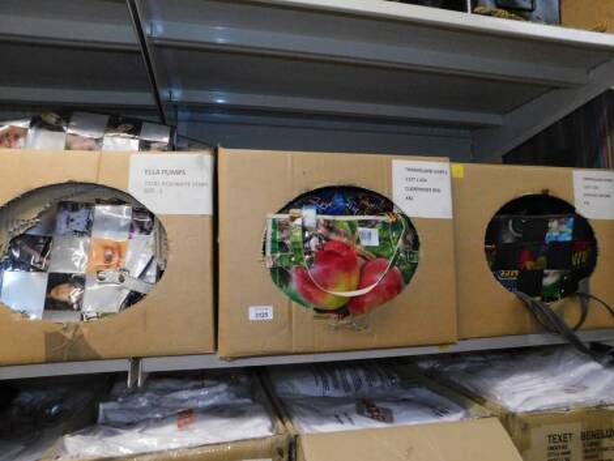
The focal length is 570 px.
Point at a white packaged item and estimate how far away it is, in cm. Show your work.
Position in the image: (171, 418)
Edge pixels: (62, 439), (260, 402)
Size in pixels = √((260 − 62)² + (439 − 402)²) = 201 px
Physical size ≈ 35.4 cm
Depth = focal length × physical size / size in pixels = 570 × 35.4 / 201 = 100.4 cm
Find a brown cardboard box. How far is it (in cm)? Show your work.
Position in the image: (289, 319)
Edge pixels: (221, 212), (453, 324)
Size in pixels = √((453 − 221)² + (324 − 212)²) = 258 px
Physical size ≈ 42.3 cm
Depth = focal length × physical size / size in pixels = 570 × 42.3 / 258 = 93.5 cm
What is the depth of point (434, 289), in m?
0.995
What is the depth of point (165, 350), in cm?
89.8
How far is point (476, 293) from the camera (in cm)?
104.3
